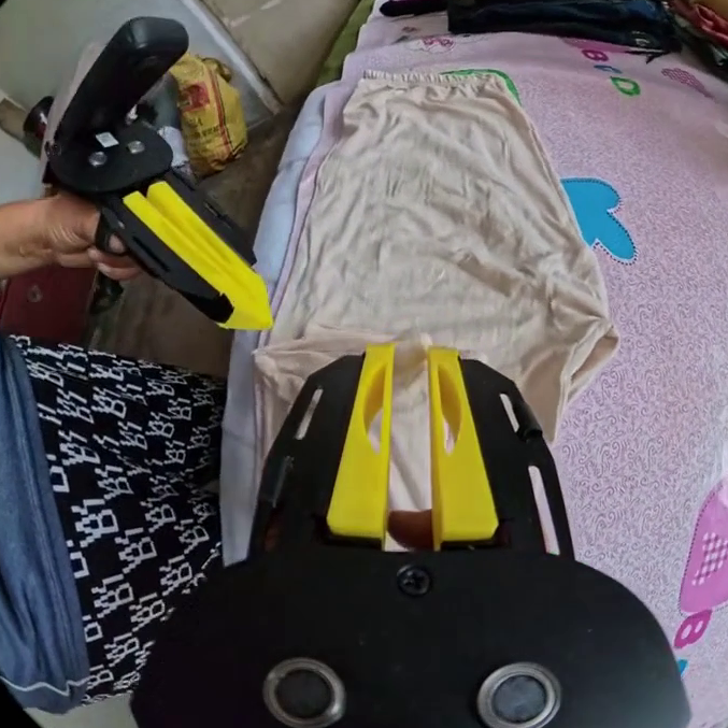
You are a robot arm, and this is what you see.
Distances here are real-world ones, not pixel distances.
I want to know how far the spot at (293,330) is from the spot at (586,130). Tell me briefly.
Estimated: 43 cm.
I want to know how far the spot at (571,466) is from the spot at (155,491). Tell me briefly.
Estimated: 42 cm.
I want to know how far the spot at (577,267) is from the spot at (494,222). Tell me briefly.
Estimated: 9 cm.
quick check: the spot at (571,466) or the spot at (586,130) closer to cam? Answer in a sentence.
The spot at (571,466) is closer.
